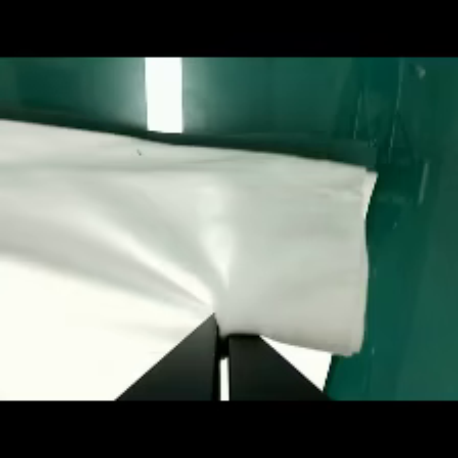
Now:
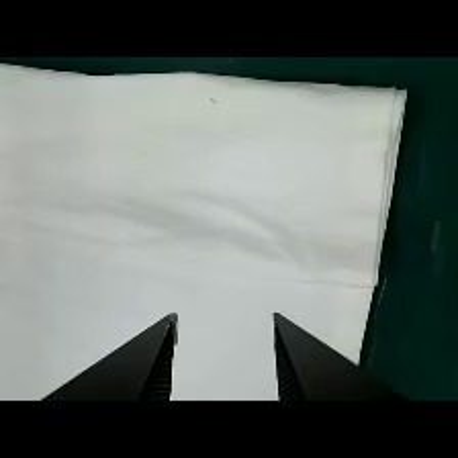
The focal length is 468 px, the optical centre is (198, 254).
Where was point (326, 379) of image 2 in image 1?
on the gripper
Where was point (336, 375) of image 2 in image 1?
on the gripper
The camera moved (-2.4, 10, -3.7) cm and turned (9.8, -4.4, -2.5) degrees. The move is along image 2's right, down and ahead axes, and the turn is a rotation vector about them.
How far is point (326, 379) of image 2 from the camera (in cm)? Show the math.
Same point in image 1: it moves with the camera, so can't triangulate
Estimated depth ≈ 11.3 cm
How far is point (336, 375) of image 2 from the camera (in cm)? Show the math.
Same point in image 1: it moves with the camera, so can't triangulate
Estimated depth ≈ 11.4 cm
